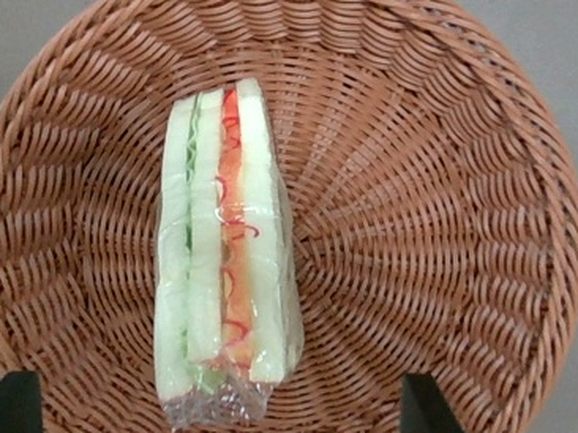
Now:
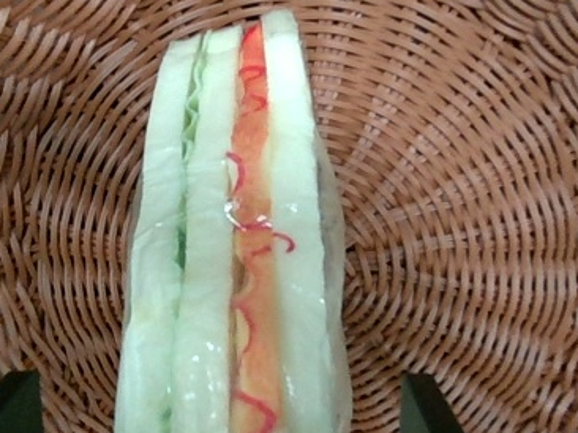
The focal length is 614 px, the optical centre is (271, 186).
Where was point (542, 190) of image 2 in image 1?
[436, 193]
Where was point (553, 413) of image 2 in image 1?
[455, 352]
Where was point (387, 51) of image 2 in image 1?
[324, 101]
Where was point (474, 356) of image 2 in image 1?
[396, 312]
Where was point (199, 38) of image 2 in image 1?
[194, 98]
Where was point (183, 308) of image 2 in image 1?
[192, 272]
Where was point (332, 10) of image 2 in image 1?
[285, 74]
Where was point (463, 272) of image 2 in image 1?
[384, 252]
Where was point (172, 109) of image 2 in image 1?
[179, 148]
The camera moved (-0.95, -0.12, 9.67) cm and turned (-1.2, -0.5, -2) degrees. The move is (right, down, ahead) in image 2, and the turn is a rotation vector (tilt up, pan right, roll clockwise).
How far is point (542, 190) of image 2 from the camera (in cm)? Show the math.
Match in image 1: (436, 193)
Lens distortion: small
With the camera's turn undone = (436, 193) rotated by (1.2, 0.5, 2) degrees = (442, 186)
Disparity in x = 442 - 542 = -100 px
Pixels from centre = 442 - 271 = 171 px
Depth = (focal length × move right - pixels from centre × move ahead) / disparity = (614 × (-0.95) - 171 × 9.67) / (-100) = (-583.3 - 1653.57) / (-100) = -2236.87 / (-100) = 22.4 cm
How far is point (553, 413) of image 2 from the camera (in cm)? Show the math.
Match in image 1: (455, 352)
Lens distortion: small
With the camera's turn undone = (455, 352) rotated by (1.2, 0.5, 2) degrees = (454, 345)
Disparity in x = 454 - 553 = -99 px
Pixels from centre = 454 - 271 = 183 px
Depth = (focal length × move right - pixels from centre × move ahead) / disparity = (614 × (-0.95) - 183 × 9.67) / (-99) = (-583.3 - 1769.61) / (-99) = -2352.91 / (-99) = 23.8 cm
